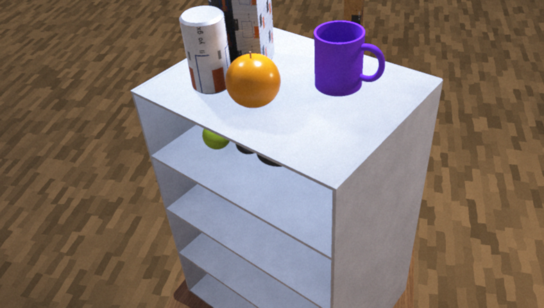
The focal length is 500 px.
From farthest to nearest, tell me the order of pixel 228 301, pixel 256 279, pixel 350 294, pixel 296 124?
pixel 228 301 > pixel 256 279 > pixel 350 294 > pixel 296 124

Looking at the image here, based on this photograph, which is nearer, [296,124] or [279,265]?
[296,124]

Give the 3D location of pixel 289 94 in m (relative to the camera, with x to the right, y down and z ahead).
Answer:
(0.027, -0.094, 0.778)

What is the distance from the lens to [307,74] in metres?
0.819

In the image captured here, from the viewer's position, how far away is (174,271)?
2.335m

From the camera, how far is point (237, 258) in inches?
41.42

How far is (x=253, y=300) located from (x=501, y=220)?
73.84 inches

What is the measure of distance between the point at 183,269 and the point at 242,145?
0.526 meters

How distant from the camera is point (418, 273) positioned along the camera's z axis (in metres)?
2.236

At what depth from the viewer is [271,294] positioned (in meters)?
0.980

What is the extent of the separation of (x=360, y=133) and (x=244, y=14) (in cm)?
24.7

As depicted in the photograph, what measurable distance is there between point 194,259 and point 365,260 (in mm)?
404

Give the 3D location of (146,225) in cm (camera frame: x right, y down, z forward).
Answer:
(-64.6, 36.9, 256.9)

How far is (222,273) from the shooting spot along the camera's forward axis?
3.365 ft

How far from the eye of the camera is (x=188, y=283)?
115.0 cm

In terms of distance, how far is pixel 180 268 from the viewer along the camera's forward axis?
7.690ft

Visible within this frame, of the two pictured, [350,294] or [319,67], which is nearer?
[319,67]

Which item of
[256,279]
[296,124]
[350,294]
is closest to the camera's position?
[296,124]

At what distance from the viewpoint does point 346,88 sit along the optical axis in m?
0.755

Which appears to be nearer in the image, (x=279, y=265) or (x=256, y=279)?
(x=279, y=265)

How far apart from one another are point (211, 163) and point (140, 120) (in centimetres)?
14.2

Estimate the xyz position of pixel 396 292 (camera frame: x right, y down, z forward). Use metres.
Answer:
(0.267, 0.299, 1.072)

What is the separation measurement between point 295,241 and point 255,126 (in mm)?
278
